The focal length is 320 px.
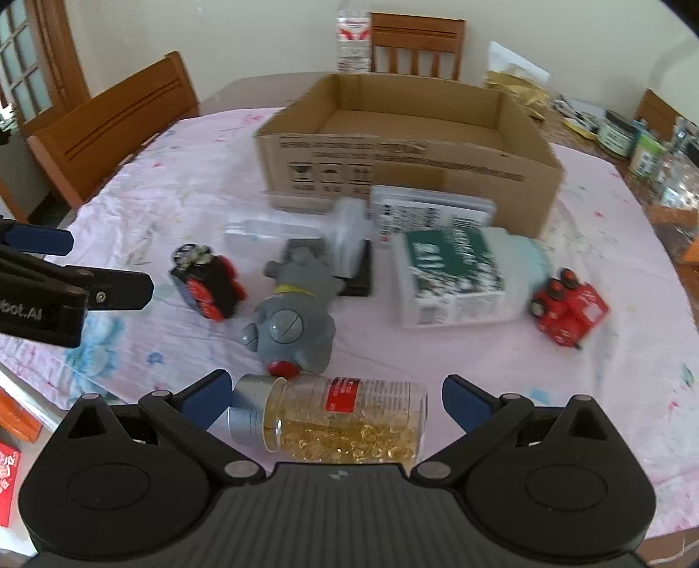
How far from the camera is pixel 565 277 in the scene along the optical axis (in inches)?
7.67

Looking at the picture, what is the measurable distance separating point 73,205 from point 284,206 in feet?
1.39

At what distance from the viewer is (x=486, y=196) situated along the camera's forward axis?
23.2 centimetres

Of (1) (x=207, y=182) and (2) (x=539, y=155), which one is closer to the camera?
(2) (x=539, y=155)

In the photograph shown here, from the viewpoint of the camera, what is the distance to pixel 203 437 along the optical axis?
2.58 inches

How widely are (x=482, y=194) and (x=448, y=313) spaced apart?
113 mm

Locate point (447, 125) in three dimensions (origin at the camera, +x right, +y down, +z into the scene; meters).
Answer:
(0.151, -0.242, 0.387)

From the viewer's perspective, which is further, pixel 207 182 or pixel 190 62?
pixel 190 62

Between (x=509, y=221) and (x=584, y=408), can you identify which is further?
(x=509, y=221)

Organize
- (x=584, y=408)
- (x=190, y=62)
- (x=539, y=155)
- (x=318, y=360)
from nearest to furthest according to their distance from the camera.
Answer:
(x=584, y=408), (x=318, y=360), (x=539, y=155), (x=190, y=62)

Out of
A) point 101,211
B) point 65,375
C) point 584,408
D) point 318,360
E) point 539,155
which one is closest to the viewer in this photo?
point 584,408

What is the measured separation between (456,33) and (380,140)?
119.3cm

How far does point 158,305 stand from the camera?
233 millimetres

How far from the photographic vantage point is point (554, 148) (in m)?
0.38

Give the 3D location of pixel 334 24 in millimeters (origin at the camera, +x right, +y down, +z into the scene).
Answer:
(-15, -1121, 973)

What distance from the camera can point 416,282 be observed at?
7.22 inches

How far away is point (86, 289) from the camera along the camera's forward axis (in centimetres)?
10.3

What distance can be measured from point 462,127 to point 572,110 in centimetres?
42.3

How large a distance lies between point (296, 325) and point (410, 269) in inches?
2.98

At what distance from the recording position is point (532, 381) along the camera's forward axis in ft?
0.59

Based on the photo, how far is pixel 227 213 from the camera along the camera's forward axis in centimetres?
29.5

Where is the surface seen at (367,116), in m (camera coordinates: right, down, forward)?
(0.041, -0.257, 0.403)

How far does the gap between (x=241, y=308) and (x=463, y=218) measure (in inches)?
6.80
